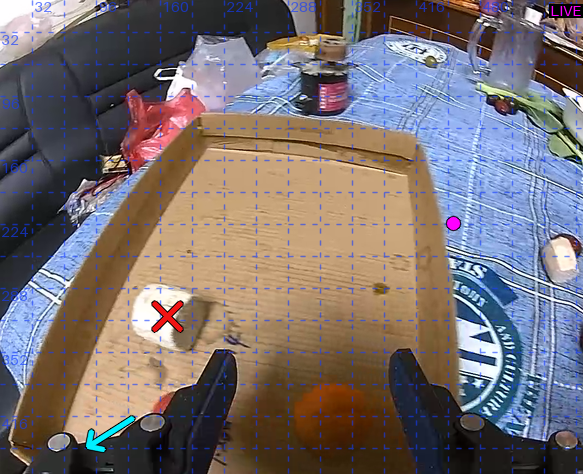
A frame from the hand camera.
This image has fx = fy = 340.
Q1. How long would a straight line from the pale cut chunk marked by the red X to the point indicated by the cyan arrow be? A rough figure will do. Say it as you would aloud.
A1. Nine centimetres

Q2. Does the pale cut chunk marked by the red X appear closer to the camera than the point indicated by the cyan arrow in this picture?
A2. No

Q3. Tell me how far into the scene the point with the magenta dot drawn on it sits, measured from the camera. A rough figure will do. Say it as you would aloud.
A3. Twenty-five centimetres

